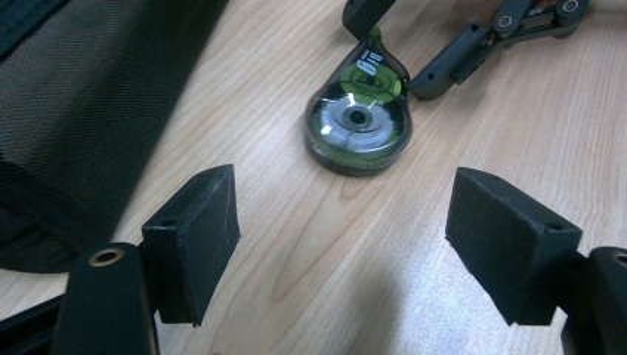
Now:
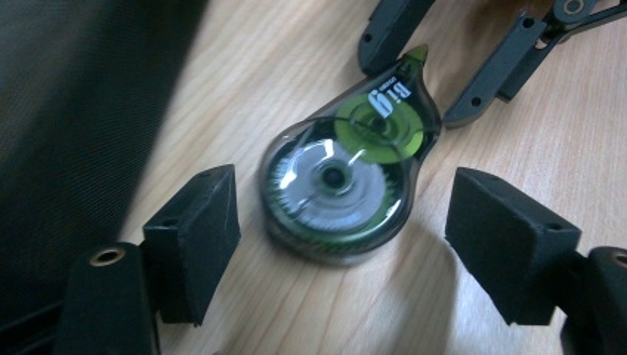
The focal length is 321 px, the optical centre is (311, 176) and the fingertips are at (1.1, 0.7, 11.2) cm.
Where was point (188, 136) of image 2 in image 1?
[191, 124]
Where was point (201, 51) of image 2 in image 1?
[207, 60]
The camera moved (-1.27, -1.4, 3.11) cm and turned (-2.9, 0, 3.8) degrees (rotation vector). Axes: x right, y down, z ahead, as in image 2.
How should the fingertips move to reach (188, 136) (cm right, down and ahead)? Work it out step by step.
Match in image 1: (191, 124)
Lens distortion: small
Corrected for the turn = (191, 124) rotated by (2.9, 0, -3.8) degrees = (186, 115)
Shift in y = 115 - 136 = -21 px
Pixels from centre = 115 - 176 = -61 px
Depth = (focal length × move down - pixels from centre × move ahead) / shift = (321 × (-1.4) - (-61) × 3.11) / (-21) = (-449.4 - (-189.71)) / (-21) = -259.69 / (-21) = 12.4 cm
Right of the camera = (x - centre x) × depth / focal length = (188 - 311) × 12.4 / 321 = -4.8 cm
Down from the camera = (y - centre y) × depth / focal length = (136 - 176) × 12.4 / 321 = -1.5 cm
From the fingertips = (right, down, depth) - fingertips = (-4.8, -1.5, 12.4) - (1.1, 0.7, 11.2) = (-5.9, -2.2, 1.2) cm
Would closing now pinch that exact spot? no
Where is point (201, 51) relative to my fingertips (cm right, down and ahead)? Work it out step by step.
Match in image 1: (207, 60)
Lens distortion: small
Corrected for the turn = (207, 60) rotated by (2.9, 0, -3.8) degrees = (197, 49)
Shift in x = 197 - 201 = -4 px, too small to triangulate
Depth ≈ 14.7 cm
Right of the camera = (x - centre x) × depth / focal length = (201 - 311) × 14.7 / 321 = -5.0 cm
Down from the camera = (y - centre y) × depth / focal length = (51 - 176) × 14.7 / 321 = -5.7 cm
From the fingertips = (right, down, depth) - fingertips = (-5.0, -5.7, 14.7) - (1.1, 0.7, 11.2) = (-6.1, -6.4, 3.5) cm
Would closing now pinch that exact spot? no
